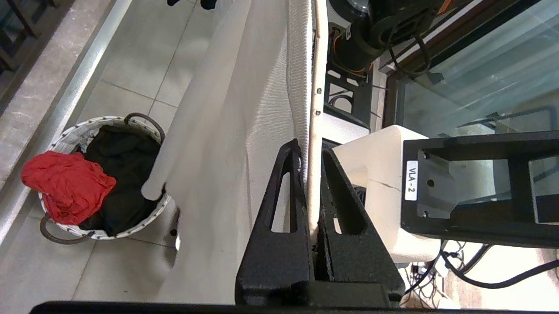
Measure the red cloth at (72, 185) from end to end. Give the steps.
Physical size ≈ 20.2 cm
Opposite edges: (46, 152), (94, 212)
Size in pixels = √((94 − 46)² + (212 − 152)²) = 77 px
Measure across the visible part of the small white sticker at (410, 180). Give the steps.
Physical size ≈ 4.0 cm
Opposite edges: (410, 200), (412, 160)
Size in pixels = √((412 − 410)² + (200 − 160)²) = 40 px
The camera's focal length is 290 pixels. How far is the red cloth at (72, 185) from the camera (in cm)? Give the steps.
Depth = focal length × physical size / size in pixels = 290 × 20.2 / 77 = 76.1 cm
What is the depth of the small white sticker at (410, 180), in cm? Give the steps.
Depth = focal length × physical size / size in pixels = 290 × 4.0 / 40 = 29.0 cm
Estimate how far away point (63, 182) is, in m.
0.75
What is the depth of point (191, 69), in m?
1.39
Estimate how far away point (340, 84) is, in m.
0.60
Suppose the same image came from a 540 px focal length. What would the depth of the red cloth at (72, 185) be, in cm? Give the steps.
Depth = focal length × physical size / size in pixels = 540 × 20.2 / 77 = 141.7 cm
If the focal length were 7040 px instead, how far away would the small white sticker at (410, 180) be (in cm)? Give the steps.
Depth = focal length × physical size / size in pixels = 7040 × 4.0 / 40 = 704.0 cm
